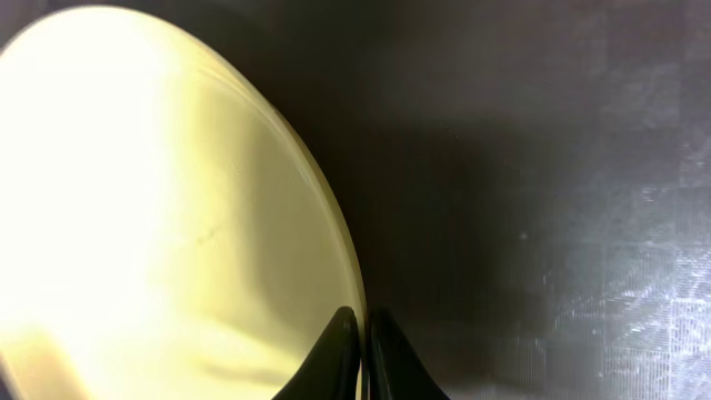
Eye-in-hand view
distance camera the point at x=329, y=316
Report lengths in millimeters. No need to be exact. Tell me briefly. 101 mm.
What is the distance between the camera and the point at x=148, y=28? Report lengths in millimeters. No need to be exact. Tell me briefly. 111 mm, roughly.
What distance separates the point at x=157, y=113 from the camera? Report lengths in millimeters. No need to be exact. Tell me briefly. Estimated at 110 mm.
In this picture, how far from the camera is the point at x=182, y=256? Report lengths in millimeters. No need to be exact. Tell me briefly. The camera is 112 mm from the point at x=182, y=256.
